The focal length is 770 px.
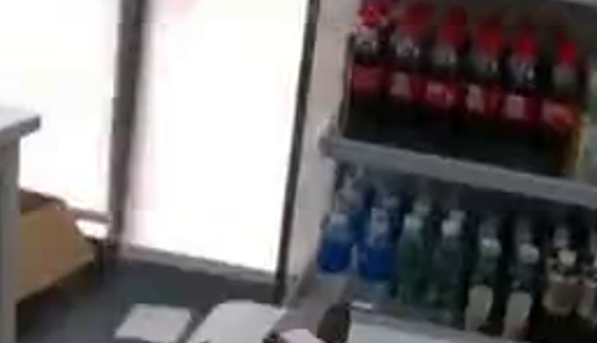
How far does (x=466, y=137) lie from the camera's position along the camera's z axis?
1391mm

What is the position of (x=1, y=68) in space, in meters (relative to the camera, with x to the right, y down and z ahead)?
(-0.797, -0.290, 2.318)

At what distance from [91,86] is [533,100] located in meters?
1.358

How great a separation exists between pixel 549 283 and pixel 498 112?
13.14 inches

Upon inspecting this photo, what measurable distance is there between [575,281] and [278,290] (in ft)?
1.772

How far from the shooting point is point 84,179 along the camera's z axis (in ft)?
7.700

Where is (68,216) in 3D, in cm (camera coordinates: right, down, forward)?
(-57.8, 11.3, 217.8)

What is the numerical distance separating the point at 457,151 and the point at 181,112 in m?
1.027

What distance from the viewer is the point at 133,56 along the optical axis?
7.040 feet

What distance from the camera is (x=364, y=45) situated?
1390 mm

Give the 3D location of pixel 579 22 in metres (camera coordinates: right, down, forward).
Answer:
(0.602, -0.320, 1.550)

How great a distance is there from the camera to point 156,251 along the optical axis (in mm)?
2344

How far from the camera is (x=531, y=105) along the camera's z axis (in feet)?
4.310

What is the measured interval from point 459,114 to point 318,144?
26.5 cm

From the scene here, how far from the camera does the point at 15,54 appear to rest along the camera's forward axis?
2.296 metres

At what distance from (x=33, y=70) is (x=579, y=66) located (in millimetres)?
1548

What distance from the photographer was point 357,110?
143.8cm

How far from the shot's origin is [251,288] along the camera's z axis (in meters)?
2.264
